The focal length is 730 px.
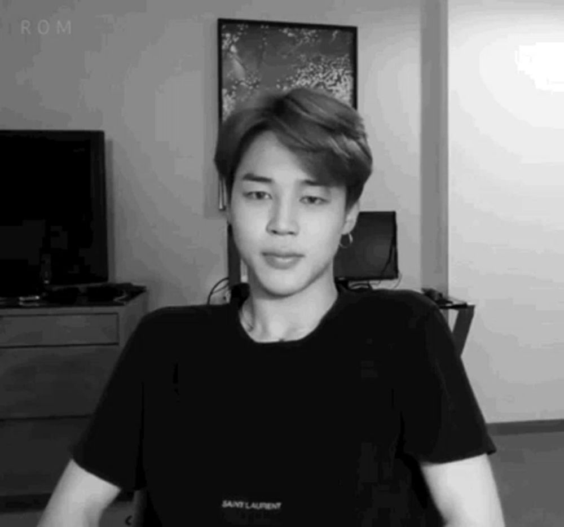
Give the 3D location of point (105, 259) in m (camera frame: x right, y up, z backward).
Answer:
(-0.80, 0.02, -3.32)

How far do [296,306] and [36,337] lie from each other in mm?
2069

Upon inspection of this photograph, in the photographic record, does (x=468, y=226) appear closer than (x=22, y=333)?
No

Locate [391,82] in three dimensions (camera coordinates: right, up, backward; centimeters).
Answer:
(54, 89, -361)

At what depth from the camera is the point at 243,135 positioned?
98 centimetres

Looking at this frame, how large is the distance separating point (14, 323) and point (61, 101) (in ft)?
3.71

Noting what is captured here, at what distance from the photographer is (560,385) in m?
3.69

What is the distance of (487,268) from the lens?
3582 mm

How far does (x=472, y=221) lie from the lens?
11.6 ft

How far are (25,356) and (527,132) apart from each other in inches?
98.6

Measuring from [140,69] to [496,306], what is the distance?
2.06 meters

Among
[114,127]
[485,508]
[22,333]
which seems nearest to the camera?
[485,508]

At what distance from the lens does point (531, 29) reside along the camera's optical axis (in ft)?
11.5

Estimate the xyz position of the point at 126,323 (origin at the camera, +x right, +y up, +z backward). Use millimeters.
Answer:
(-619, -236, -2904)

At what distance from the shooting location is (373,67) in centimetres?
359

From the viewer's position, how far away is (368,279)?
3.22 meters

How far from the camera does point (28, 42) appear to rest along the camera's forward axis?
132 inches

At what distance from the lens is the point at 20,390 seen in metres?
2.85

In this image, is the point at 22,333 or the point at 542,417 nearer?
the point at 22,333

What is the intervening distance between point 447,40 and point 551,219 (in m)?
1.01

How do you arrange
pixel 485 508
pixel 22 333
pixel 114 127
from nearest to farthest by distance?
1. pixel 485 508
2. pixel 22 333
3. pixel 114 127

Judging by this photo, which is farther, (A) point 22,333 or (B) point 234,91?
(B) point 234,91

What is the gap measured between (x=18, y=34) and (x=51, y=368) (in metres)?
1.56
